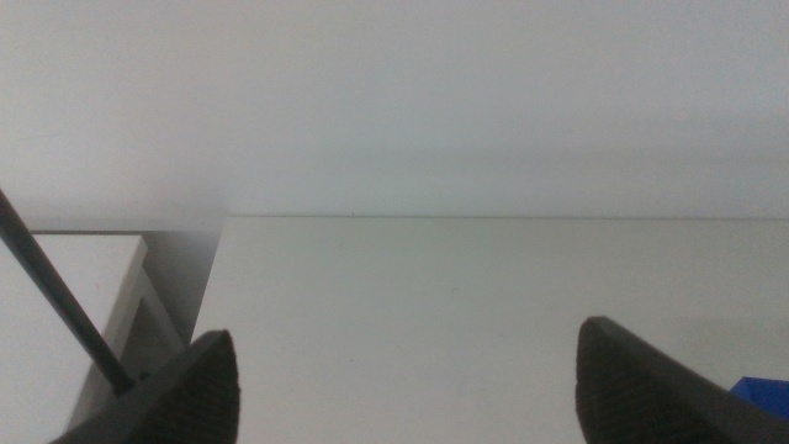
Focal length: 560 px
Looking at this frame, how far are the fingertips from the dark rod at column 17, row 238? Tell me briefly. Right now, the dark rod at column 17, row 238 is 16.6 in from the gripper tips.
